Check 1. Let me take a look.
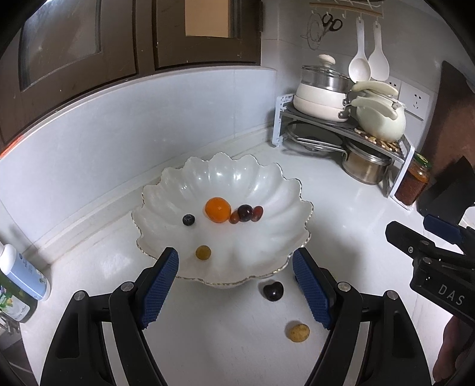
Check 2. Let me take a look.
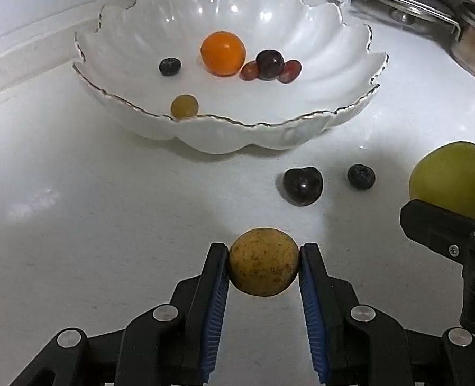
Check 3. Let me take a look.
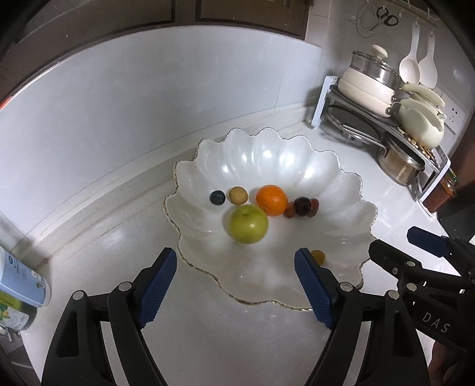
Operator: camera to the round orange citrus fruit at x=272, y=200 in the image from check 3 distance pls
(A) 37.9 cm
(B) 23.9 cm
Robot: (B) 23.9 cm
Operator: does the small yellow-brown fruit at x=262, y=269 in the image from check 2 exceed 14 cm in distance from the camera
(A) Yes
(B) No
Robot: (B) No
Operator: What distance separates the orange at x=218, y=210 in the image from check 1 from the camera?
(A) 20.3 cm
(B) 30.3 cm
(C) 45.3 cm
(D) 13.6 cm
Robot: (B) 30.3 cm
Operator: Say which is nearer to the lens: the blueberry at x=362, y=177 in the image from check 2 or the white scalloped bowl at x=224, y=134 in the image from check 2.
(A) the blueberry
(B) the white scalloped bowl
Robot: (B) the white scalloped bowl
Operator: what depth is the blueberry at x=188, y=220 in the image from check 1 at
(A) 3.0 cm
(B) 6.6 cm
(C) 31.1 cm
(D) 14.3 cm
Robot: (C) 31.1 cm
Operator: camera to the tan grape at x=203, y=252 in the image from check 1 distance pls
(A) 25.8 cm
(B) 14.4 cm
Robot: (A) 25.8 cm
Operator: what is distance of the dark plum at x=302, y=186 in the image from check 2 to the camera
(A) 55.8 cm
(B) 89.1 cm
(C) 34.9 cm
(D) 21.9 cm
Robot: (D) 21.9 cm
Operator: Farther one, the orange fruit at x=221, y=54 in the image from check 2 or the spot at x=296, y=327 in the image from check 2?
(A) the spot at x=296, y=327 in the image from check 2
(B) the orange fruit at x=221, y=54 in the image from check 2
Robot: (B) the orange fruit at x=221, y=54 in the image from check 2
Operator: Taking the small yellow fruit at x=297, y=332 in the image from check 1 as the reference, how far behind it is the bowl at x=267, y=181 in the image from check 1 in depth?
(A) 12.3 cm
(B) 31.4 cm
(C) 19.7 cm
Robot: (C) 19.7 cm
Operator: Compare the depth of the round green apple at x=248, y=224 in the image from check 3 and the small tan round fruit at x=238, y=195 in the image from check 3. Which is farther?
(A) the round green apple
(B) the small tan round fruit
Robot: (B) the small tan round fruit
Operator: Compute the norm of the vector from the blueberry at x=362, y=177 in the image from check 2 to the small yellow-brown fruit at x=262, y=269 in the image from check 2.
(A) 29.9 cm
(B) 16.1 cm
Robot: (B) 16.1 cm
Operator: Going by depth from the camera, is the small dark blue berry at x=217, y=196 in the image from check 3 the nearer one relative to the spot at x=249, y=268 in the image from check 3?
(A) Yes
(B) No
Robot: (B) No
